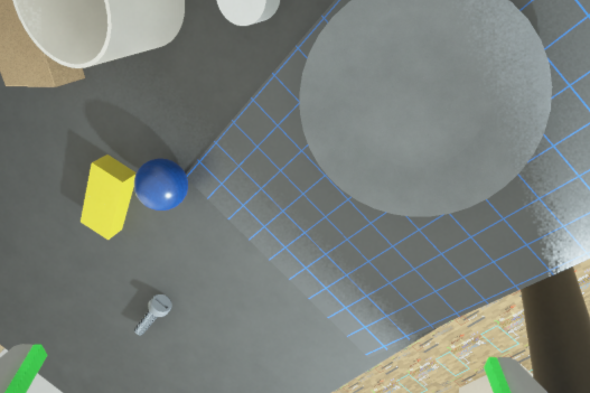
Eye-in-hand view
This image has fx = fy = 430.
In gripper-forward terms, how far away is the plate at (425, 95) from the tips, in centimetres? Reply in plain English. Around 28.2 cm to go.
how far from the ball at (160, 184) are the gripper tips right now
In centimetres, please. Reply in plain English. 36.6 cm, roughly.
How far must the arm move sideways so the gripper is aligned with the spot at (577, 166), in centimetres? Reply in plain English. Something like 23.0 cm right.
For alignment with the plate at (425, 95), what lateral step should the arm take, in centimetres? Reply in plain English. Should be 11.0 cm right.
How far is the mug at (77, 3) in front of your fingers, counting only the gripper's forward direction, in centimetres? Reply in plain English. Estimated 35.7 cm.
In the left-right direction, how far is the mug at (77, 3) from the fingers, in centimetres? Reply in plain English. 19.7 cm left or so.
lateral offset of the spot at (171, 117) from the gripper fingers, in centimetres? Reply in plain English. Maybe 13.2 cm left.
